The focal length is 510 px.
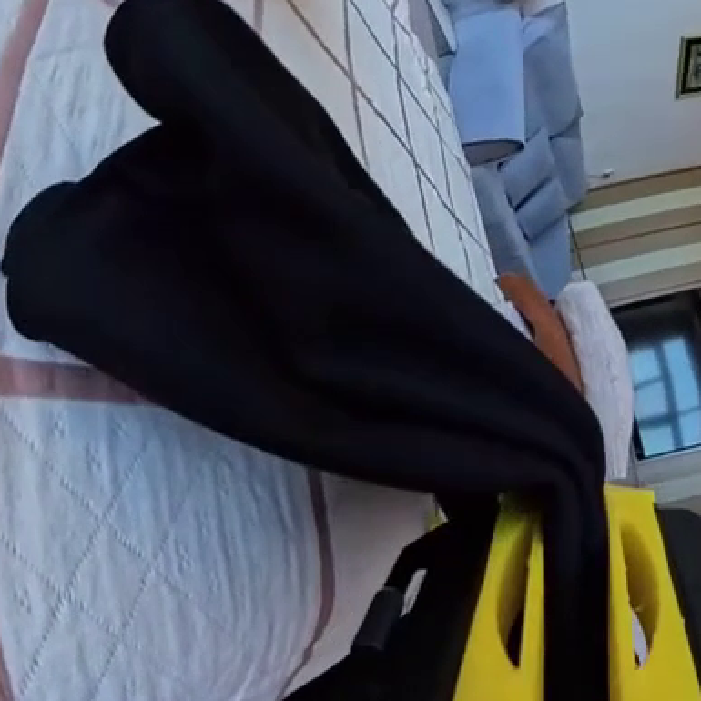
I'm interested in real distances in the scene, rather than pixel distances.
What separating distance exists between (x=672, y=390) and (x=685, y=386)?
0.362 ft

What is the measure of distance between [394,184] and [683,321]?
3.897 meters

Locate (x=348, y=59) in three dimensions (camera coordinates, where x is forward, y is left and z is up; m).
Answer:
(0.580, 0.028, 0.338)

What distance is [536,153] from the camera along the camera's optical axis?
290.2cm

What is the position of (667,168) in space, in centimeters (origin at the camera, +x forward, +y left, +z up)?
(364.2, -241.5, 167.9)

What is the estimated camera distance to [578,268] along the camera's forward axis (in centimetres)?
398.0

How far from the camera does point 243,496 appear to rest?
23.4 centimetres

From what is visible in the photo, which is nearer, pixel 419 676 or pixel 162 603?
pixel 419 676

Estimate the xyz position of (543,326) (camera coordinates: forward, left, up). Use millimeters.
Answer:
(756, -290, 44)

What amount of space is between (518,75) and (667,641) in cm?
240.0

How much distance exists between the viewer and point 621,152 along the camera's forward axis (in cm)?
350.8

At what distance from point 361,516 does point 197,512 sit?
0.132 metres

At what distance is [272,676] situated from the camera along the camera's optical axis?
0.235 meters

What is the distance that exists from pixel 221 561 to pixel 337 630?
116 millimetres

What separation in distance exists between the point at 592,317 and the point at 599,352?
0.057 meters

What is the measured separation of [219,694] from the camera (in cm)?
19.9

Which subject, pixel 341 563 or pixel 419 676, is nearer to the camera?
pixel 419 676

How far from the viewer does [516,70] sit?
203.5cm

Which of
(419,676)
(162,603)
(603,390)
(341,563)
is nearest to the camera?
(419,676)

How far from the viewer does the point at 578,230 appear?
13.267 ft

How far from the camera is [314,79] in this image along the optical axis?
1.531ft

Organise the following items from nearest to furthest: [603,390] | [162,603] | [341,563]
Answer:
1. [162,603]
2. [341,563]
3. [603,390]
